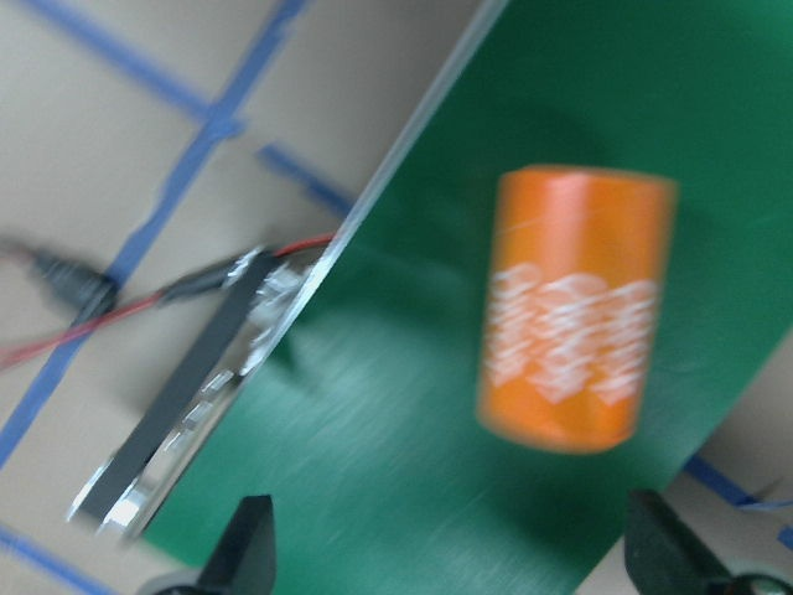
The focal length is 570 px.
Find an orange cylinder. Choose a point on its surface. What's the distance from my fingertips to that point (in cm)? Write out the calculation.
Where the fingertips would meet: pixel (444, 505), depth ≈ 16.0 cm
Orange cylinder: pixel (582, 234), depth ≈ 17.6 cm
Ahead = object depth - fingertip depth = 17.6 - 16.0 = 1.6 cm
Right of the fingertips ≈ 4.4 cm
Down from the fingertips ≈ -7.7 cm
Total distance = √(ahead² + right² + down²) = √(1.6² + 4.4² + (-7.7)²) = 9.0 cm
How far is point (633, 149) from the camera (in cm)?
19.2
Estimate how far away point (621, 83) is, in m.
0.188
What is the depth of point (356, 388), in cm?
20.5
